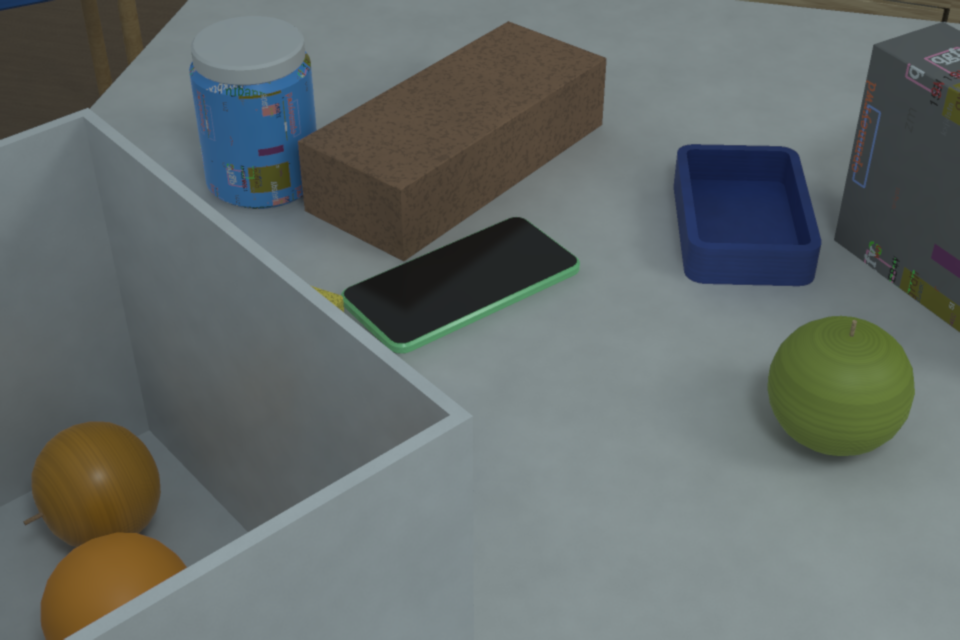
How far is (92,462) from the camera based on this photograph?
0.705m

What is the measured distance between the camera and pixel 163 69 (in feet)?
3.839

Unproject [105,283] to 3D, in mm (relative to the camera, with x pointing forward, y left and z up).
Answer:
(743, 204, 20)

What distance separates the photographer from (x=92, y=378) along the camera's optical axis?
770 mm

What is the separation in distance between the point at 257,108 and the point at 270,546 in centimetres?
53.5

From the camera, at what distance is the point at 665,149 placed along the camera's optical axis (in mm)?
1070

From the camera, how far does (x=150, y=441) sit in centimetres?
81.2

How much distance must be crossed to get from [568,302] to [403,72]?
341 mm

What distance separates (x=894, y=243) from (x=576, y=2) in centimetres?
46.7

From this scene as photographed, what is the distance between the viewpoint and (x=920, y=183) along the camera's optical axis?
34.67 inches

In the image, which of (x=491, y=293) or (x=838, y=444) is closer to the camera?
(x=838, y=444)

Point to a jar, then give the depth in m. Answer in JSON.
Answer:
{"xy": [252, 109], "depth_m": 0.947}

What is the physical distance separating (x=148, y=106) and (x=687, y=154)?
444 millimetres

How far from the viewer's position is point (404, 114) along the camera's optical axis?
3.255ft

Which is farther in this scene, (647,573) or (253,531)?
(647,573)

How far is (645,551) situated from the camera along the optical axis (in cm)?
74.9

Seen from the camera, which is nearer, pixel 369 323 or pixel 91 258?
pixel 91 258

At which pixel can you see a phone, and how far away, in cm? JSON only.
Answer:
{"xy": [458, 284], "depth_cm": 92.2}

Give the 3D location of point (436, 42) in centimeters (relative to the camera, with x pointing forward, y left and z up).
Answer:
(120.8, 3.9, 24.6)
